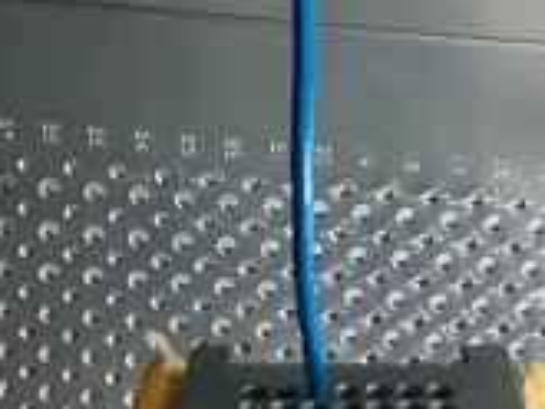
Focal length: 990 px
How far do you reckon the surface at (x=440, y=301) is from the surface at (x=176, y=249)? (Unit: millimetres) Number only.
125

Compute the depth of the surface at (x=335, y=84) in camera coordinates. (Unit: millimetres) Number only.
433

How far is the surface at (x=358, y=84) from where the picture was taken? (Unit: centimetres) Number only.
43

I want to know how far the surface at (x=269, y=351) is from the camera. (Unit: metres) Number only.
0.47

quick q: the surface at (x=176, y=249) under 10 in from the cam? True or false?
False.

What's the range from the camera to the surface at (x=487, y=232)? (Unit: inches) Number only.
18

